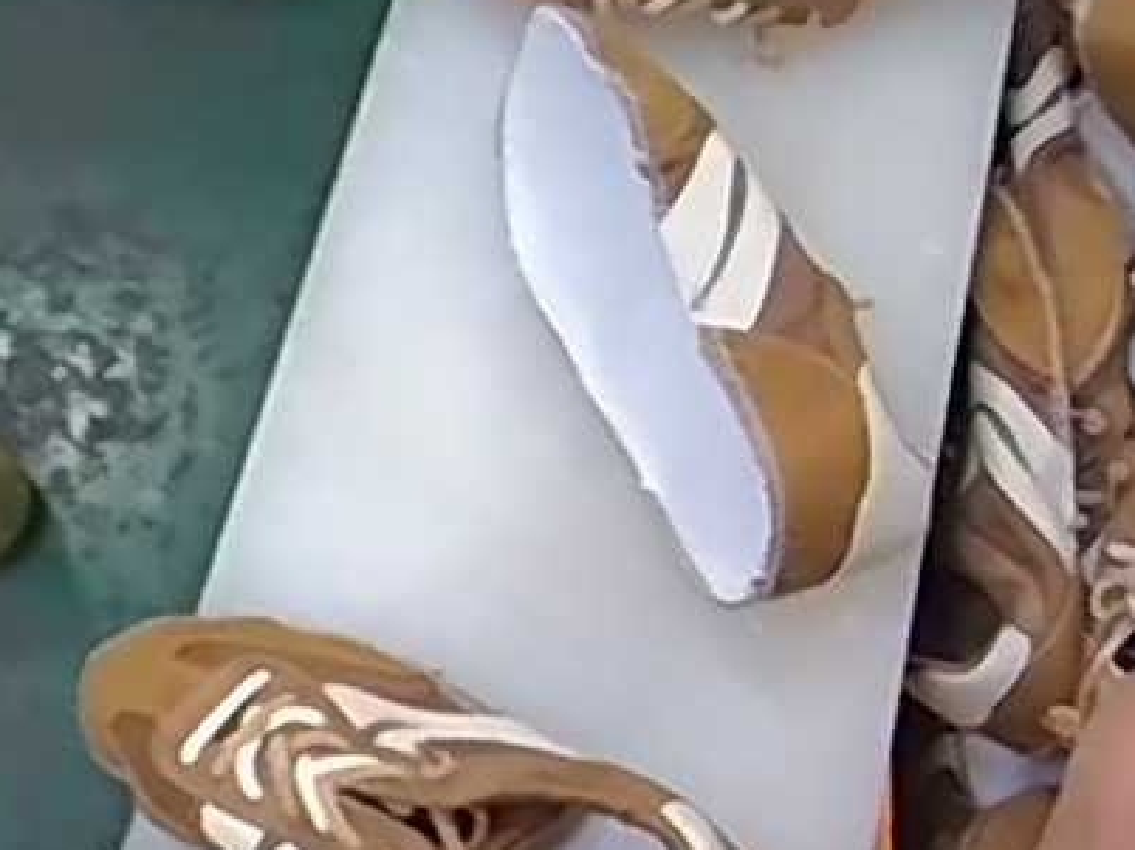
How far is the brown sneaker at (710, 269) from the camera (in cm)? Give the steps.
Edge pixels: (537, 7), (872, 561)
Physical span across the view ≈ 22.3 cm
Apparent span = √((872 − 537)² + (561 − 7)²) = 647 px
Focal length ≈ 1790 px
Depth = focal length × physical span / apparent span = 1790 × 22.3 / 647 = 61.7 cm
